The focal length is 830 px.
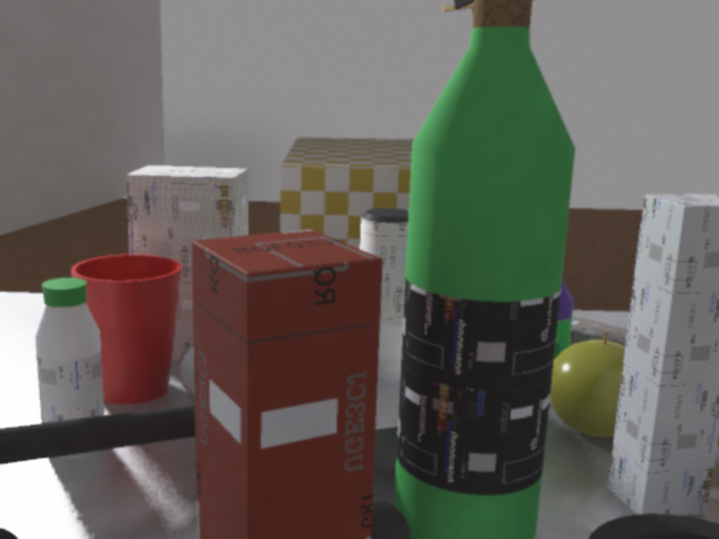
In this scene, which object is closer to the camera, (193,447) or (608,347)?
(193,447)

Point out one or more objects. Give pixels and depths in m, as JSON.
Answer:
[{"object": "box", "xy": [679, 350], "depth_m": 0.516}, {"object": "cup", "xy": [133, 322], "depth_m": 0.646}, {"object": "bottle", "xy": [67, 355], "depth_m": 0.559}]

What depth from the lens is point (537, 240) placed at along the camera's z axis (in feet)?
1.474

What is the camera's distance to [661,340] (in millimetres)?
517

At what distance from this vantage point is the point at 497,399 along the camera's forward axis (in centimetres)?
46.7

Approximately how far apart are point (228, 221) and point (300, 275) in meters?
0.382

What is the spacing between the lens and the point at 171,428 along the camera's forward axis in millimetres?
538

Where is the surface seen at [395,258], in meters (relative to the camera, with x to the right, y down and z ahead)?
(0.033, -0.010, 0.790)

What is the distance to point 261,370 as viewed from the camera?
366mm

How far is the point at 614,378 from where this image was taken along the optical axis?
2.043 feet

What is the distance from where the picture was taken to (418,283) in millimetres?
472

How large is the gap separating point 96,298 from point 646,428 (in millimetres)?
404

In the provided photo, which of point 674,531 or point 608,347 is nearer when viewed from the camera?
point 674,531

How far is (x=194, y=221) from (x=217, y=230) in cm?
2.2

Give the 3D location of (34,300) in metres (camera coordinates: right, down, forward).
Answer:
(-0.377, 0.035, 0.938)

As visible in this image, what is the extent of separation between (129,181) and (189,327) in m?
0.144

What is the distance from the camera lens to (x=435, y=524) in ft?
1.615
